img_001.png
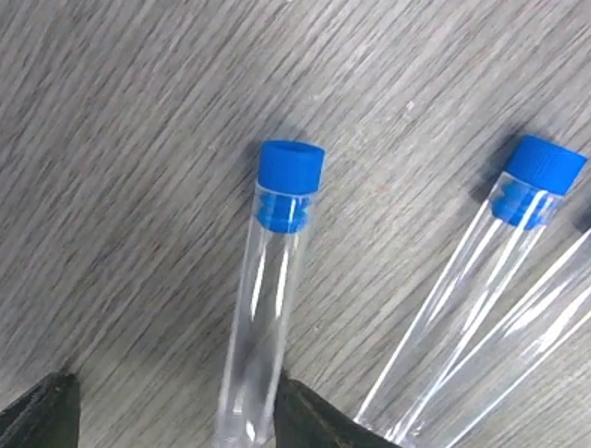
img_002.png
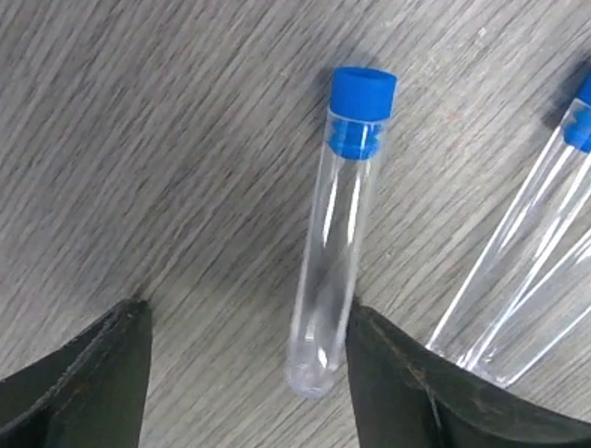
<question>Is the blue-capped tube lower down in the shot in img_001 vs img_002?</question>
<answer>Yes</answer>
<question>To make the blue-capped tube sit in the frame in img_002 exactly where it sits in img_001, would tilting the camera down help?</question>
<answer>No</answer>
